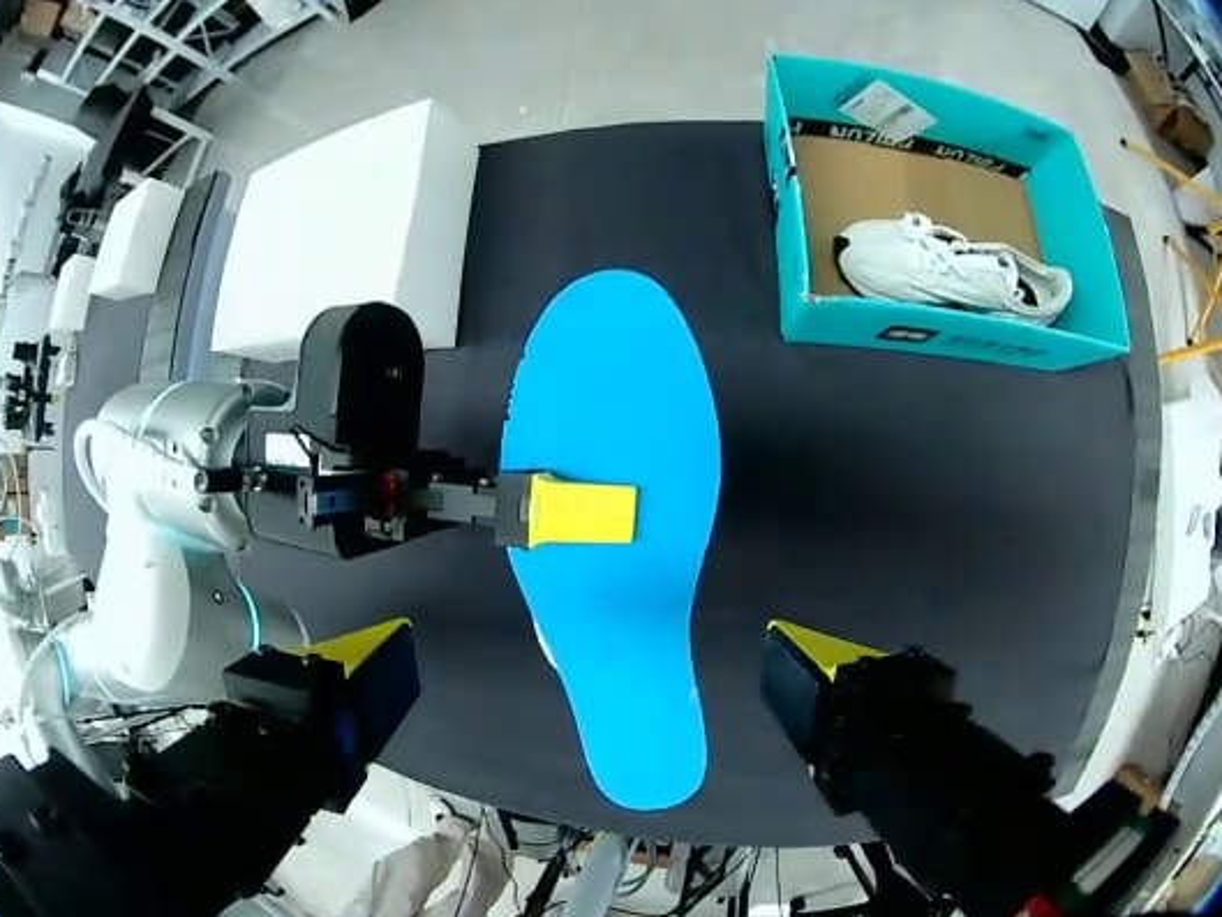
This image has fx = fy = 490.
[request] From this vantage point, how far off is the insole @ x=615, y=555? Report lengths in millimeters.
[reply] Approx. 185 mm
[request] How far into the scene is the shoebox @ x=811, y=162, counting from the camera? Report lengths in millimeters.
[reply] Approx. 475 mm
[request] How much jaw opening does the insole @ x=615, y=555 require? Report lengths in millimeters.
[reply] Approx. 80 mm
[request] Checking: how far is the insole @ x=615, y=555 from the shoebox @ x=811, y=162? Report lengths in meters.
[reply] Approx. 0.556 m
